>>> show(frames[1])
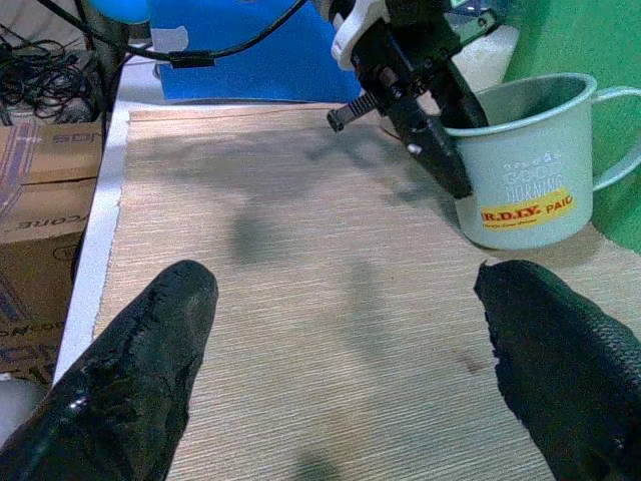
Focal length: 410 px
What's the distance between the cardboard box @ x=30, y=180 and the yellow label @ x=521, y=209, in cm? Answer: 72.8 centimeters.
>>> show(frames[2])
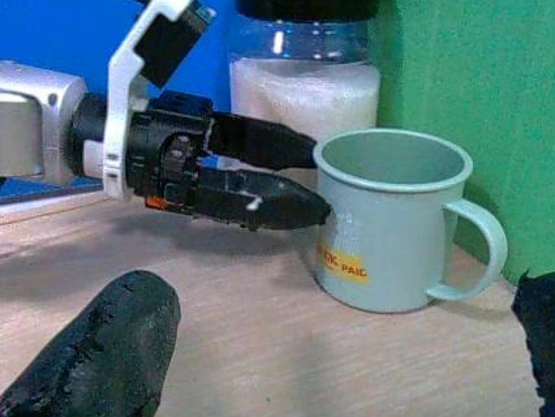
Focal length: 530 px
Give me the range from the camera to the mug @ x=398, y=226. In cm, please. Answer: 25.6 centimeters.
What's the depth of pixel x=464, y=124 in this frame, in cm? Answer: 32.0 centimeters.
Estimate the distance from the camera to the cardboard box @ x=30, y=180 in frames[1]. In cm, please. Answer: 65.5 centimeters.
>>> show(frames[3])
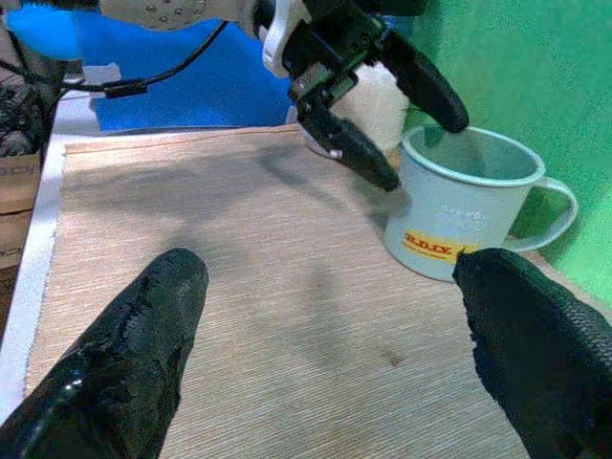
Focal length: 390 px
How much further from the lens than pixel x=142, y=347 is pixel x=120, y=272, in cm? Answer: 18.2 centimeters.
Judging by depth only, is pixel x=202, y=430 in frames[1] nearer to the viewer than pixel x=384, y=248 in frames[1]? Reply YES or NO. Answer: YES.
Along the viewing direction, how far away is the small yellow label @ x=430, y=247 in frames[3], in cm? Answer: 24.6 centimeters.
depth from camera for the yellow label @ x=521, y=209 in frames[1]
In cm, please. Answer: 23.3 centimeters.
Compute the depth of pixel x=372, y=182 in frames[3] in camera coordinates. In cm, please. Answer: 22.5 centimeters.
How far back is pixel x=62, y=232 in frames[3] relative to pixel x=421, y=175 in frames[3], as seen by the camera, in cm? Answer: 5.0 centimeters.
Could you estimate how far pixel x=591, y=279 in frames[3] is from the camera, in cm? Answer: 25.2 centimeters.
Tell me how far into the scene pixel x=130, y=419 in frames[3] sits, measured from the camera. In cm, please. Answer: 6.3 centimeters.
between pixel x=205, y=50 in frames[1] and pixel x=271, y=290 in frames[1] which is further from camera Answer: Pixel x=205, y=50 in frames[1].
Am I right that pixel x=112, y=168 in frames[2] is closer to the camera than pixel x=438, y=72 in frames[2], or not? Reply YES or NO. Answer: YES.
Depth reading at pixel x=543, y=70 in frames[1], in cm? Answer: 31.6 centimeters.
